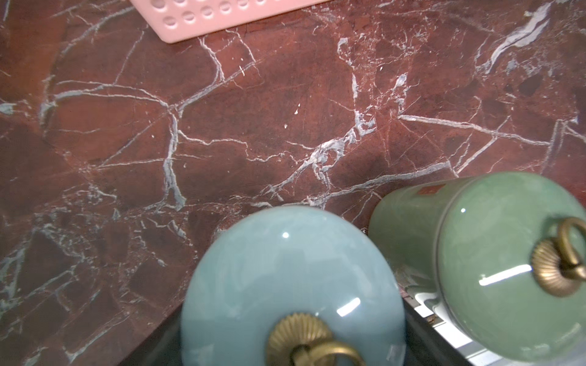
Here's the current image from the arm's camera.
### Am I right that the marble table seen at <254, 127> is closer to the camera than the green tea canister seen at <495, 253>, or not?
No

### How much distance separates the camera from pixel <316, 91> (centimetres)? A rough figure will do. Just the number.
19

### 31 cm: is the pink basket seen at <196, 19> farther than that from the camera?
No

